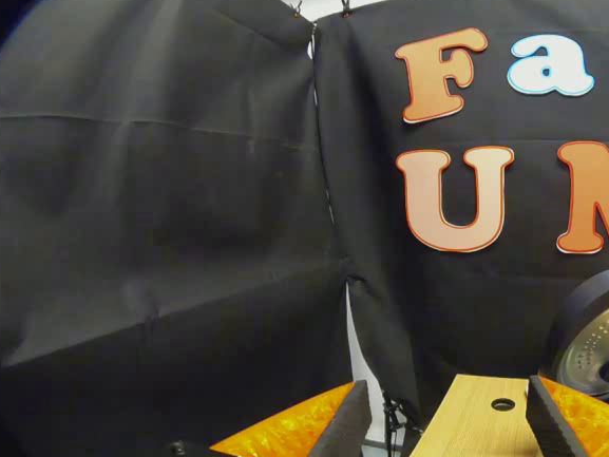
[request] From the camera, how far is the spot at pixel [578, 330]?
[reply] ~25.4 cm.
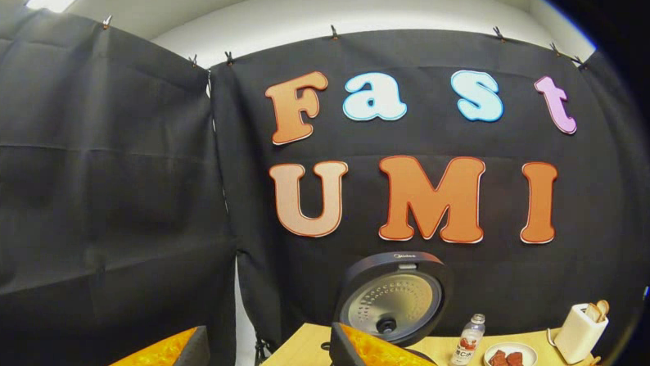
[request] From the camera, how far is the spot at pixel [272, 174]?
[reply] ~104.3 cm.
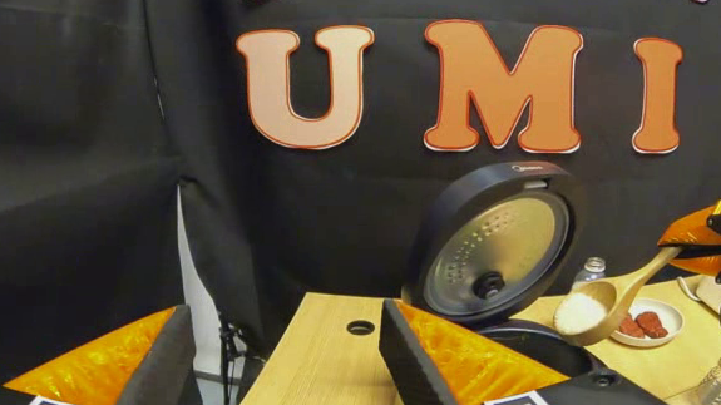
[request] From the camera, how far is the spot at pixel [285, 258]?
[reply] ~107.5 cm.
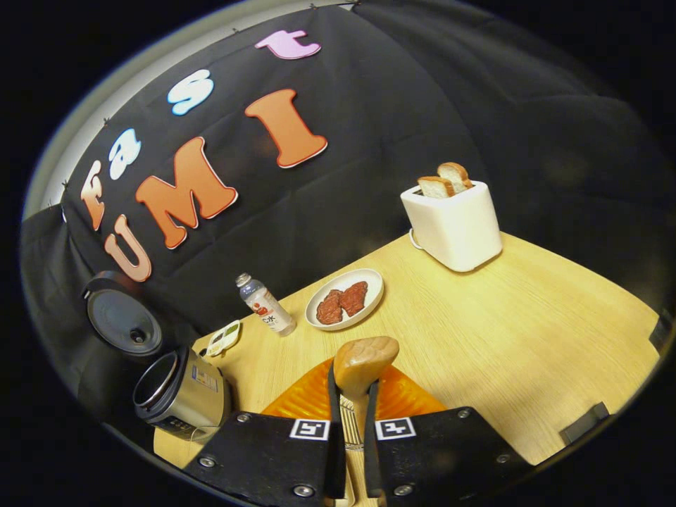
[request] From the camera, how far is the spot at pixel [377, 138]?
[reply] ~60.3 cm.
